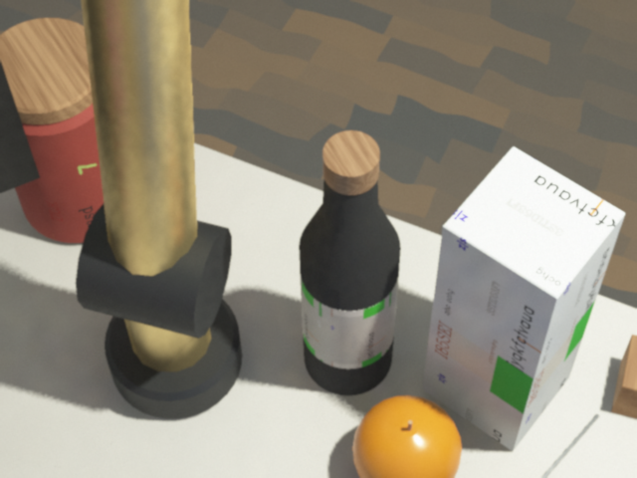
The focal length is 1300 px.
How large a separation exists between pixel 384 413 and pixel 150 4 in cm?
31.0

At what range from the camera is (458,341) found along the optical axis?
777 mm

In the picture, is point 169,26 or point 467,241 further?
point 467,241

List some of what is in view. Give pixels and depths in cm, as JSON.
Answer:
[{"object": "jar", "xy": [55, 124], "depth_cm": 81.2}, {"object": "box", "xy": [516, 294], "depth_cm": 69.3}]

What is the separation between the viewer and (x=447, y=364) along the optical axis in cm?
81.0

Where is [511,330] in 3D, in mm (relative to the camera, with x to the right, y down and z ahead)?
(108, 51, 724)

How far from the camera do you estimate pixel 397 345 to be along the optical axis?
88.0cm

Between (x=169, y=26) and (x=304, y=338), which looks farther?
(x=304, y=338)

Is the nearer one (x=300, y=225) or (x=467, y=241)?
(x=467, y=241)

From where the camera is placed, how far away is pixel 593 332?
0.883 m

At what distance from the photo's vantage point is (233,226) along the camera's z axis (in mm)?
933

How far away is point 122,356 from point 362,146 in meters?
0.249

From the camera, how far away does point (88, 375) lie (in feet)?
2.855

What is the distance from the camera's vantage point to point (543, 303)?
0.680 metres

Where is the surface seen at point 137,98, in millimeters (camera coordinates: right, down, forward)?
(-89, -70, 640)

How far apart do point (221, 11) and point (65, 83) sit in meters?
1.363

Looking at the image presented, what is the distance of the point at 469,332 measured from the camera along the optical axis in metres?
0.759

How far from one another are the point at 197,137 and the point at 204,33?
21.3cm
